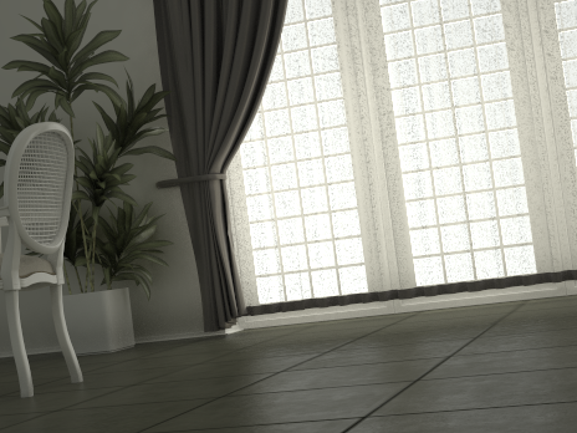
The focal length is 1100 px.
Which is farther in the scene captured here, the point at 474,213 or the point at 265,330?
the point at 265,330

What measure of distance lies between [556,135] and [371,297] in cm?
138

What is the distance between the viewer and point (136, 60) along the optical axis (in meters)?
6.82

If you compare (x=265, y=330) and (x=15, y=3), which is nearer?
(x=265, y=330)

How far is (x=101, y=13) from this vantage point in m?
6.90

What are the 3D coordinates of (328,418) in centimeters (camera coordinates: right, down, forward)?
(10, 49, 267)

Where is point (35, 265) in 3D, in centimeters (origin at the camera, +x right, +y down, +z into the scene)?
(-102, 20, 440)

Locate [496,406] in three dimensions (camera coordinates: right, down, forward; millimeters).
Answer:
(481, 438, 2549)

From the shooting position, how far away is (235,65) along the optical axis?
6312 mm

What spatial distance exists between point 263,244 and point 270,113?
78 cm

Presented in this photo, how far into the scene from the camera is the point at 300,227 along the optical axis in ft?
21.2

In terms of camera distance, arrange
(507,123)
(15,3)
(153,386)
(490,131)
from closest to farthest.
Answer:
1. (153,386)
2. (507,123)
3. (490,131)
4. (15,3)

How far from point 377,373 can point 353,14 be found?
128 inches

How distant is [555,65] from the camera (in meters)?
5.96

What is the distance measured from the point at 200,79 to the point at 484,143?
1.67 meters

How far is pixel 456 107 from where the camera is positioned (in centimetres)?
611

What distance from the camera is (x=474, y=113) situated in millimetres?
6157

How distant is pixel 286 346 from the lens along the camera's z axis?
5.09 metres

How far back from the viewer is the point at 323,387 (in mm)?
3319

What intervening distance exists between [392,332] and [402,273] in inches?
43.4

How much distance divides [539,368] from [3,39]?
4997 millimetres

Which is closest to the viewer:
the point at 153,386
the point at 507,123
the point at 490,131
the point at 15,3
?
the point at 153,386

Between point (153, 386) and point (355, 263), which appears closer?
point (153, 386)
